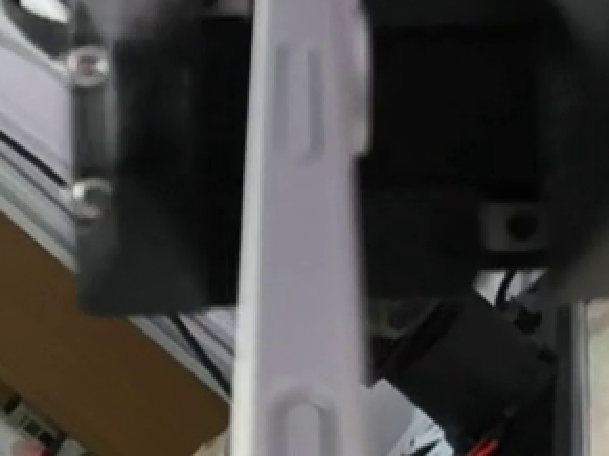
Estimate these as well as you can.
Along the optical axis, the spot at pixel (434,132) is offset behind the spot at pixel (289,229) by 0.3 feet.
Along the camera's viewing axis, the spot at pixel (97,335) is 5.6 feet out.
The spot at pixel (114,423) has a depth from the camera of 5.5 feet.
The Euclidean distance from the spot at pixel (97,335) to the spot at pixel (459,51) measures 5.2 feet.
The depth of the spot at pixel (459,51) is 0.6 feet.
